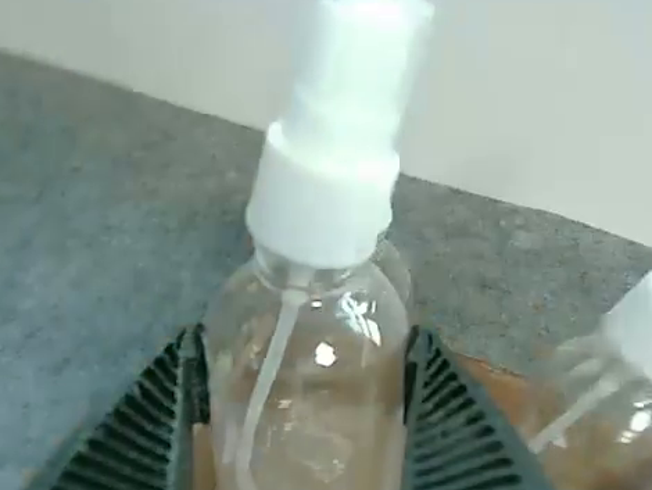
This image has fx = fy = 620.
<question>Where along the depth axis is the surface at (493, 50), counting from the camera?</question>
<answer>31.2 cm</answer>
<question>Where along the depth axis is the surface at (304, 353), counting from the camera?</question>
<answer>11.5 cm</answer>
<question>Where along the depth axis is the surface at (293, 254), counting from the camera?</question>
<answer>10.4 cm</answer>
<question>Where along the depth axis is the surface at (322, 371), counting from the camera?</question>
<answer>11.7 cm</answer>
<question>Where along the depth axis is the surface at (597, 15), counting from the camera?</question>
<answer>28.3 cm</answer>
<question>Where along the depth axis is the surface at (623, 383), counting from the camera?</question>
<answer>15.1 cm</answer>
